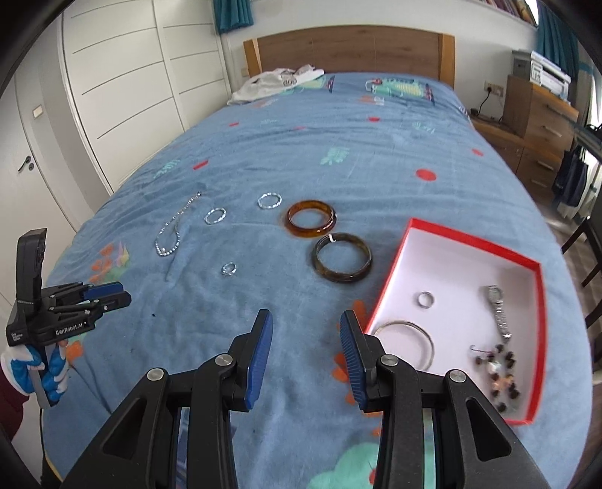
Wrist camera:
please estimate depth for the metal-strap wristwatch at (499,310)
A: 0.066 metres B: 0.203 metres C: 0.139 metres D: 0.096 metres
B: 0.203 metres
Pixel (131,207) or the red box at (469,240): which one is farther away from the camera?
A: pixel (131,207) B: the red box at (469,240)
A: pixel (131,207)
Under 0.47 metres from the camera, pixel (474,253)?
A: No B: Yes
B: Yes
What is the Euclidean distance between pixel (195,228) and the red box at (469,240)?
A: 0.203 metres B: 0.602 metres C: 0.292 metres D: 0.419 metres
D: 0.419 metres
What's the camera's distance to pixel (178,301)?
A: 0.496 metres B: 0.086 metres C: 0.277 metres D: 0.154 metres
C: 0.277 metres
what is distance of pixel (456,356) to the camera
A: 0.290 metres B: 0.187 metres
B: 0.187 metres
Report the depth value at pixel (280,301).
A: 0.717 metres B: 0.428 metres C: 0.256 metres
C: 0.256 metres
